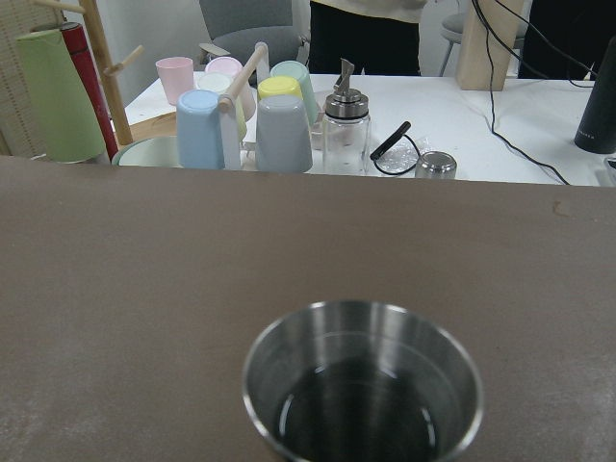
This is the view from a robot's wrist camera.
Operator: Tell me the distance from the viewpoint to the spot at pixel <601, 206>. Tell me briefly.
Robot: Somewhere near 45.1 cm.
Operator: Distance of the spot at pixel <478, 250> from the lens? Tell me briefly.
Robot: Approximately 39.7 cm.
Operator: For this image, is the spot at pixel <339, 200> less than 20 cm away from the camera? (yes/no)
Robot: no
Operator: Can you tell if the spot at pixel <415, 137> is more than 140 cm away from the camera? (yes/no)
Robot: no
